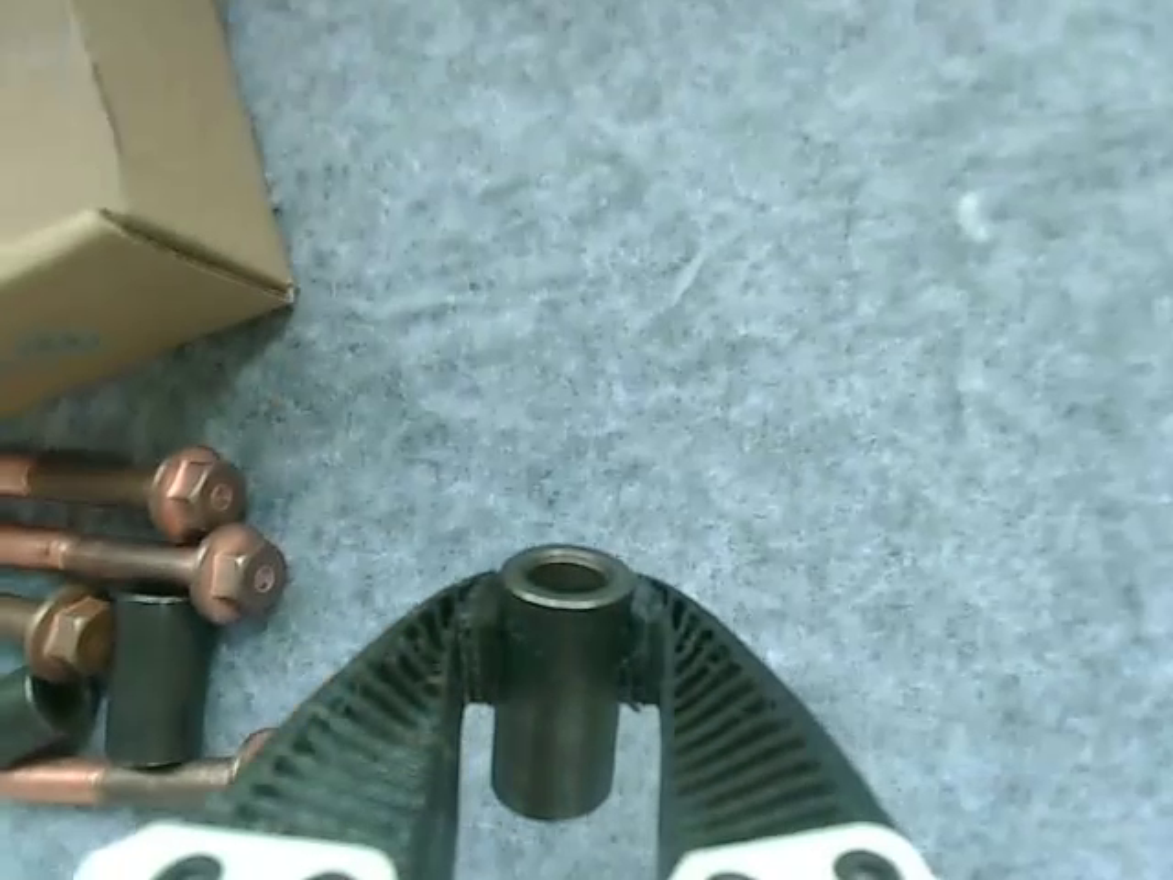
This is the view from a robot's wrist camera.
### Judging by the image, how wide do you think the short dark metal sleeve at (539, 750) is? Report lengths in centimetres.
Around 1.6 cm.

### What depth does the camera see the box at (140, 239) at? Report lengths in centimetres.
Around 13.1 cm.

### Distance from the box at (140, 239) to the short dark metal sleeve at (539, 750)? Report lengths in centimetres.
Around 10.0 cm.

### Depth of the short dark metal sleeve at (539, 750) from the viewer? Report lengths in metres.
Around 0.113 m.

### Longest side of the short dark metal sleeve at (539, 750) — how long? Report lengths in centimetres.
Around 3.8 cm.

